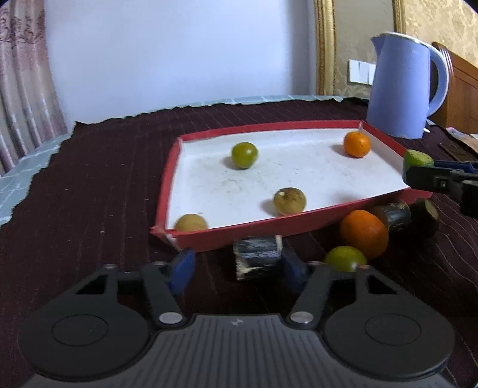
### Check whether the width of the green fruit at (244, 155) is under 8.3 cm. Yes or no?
Yes.

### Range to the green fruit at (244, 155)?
About 27.2 cm.

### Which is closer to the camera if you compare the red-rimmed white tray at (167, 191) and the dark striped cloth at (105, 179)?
The red-rimmed white tray.

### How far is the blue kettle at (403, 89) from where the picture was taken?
About 32.0 cm.

